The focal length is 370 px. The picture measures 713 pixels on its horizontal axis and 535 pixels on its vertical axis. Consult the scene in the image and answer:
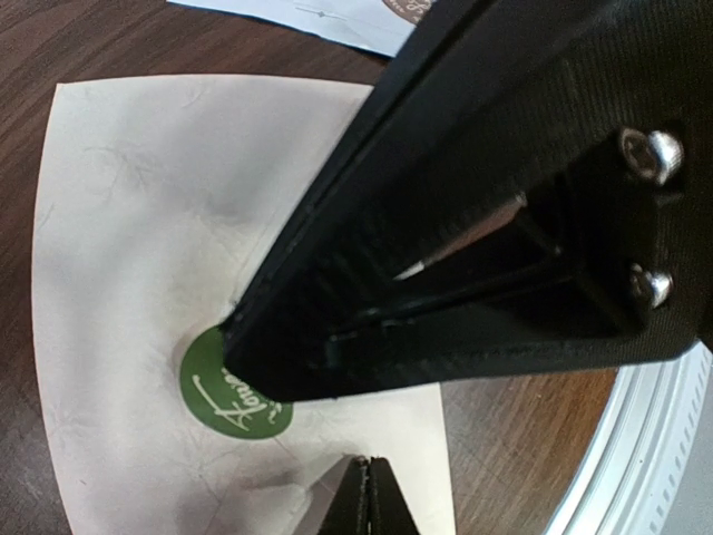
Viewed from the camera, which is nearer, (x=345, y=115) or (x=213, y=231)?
(x=213, y=231)

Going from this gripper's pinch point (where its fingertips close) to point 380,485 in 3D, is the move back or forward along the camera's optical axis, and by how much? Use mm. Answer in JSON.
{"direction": "back", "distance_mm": 18}

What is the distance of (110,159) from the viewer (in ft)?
0.275

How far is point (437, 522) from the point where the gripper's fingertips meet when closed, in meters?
0.036

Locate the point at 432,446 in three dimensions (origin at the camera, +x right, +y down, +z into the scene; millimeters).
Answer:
(21, 52, 107)

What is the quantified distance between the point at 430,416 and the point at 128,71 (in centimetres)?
14.3

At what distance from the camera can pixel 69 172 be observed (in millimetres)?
78

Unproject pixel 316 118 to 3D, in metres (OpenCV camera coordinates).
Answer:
(-0.016, -0.050, 0.110)

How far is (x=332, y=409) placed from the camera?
0.317ft

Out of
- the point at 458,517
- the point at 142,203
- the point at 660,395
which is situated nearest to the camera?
the point at 142,203

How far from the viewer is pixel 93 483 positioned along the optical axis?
6.8cm

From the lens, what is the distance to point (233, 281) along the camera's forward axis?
0.093m

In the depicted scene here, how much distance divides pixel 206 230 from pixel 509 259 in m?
0.074

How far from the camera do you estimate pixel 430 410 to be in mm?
109

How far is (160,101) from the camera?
0.091m

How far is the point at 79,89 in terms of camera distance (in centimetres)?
8.1

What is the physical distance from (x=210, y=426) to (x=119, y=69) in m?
0.109

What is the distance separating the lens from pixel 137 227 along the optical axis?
0.278 ft

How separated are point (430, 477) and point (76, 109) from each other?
0.156m

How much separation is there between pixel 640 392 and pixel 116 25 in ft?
0.928

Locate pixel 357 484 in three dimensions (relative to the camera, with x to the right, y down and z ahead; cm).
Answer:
(-0.2, 4.6, 7.6)

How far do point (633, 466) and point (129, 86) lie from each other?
0.273 meters

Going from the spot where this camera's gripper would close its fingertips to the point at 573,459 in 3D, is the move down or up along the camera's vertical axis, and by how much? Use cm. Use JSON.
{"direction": "down", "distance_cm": 2.4}

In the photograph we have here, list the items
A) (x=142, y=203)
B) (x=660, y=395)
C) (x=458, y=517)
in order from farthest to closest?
(x=660, y=395) > (x=458, y=517) > (x=142, y=203)

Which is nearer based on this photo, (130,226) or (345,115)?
(130,226)

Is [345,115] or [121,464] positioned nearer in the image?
[121,464]

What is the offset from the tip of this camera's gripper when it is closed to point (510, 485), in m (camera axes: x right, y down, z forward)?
(0.052, 0.023, 0.023)
